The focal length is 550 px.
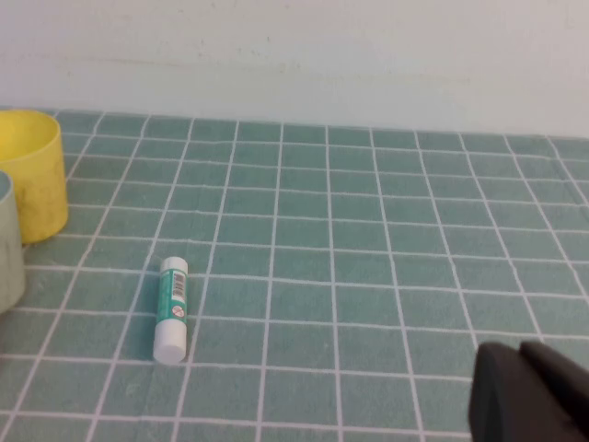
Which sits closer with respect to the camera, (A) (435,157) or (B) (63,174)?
(B) (63,174)

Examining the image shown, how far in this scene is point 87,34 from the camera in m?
0.545

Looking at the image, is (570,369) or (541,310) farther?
(541,310)

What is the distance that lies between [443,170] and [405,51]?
5.02 inches

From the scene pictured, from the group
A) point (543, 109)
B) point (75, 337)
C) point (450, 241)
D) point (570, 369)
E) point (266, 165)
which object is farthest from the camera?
point (543, 109)

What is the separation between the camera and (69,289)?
0.410 m

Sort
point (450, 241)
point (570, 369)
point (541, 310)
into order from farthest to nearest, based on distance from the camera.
point (450, 241)
point (541, 310)
point (570, 369)

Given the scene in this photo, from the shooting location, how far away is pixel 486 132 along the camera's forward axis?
628 millimetres

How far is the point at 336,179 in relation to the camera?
0.542m

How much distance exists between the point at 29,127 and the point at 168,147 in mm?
145

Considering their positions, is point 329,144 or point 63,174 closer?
point 63,174

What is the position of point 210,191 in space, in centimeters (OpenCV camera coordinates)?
(-7.1, -3.5, 51.3)

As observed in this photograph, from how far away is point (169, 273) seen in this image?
1.324 feet

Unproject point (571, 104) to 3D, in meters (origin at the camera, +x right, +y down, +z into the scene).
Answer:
(0.310, -0.136, 0.614)

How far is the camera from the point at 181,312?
0.377 metres

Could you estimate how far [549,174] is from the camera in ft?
1.867

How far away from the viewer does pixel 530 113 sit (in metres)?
0.619

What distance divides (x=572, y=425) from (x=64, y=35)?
572mm

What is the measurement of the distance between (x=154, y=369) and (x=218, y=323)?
5.6 cm

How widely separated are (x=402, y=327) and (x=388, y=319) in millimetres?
11

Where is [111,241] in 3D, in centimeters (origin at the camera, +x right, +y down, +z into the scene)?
(-14.2, 1.1, 45.3)

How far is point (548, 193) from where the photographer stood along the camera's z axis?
0.543 metres

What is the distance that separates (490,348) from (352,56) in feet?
1.651
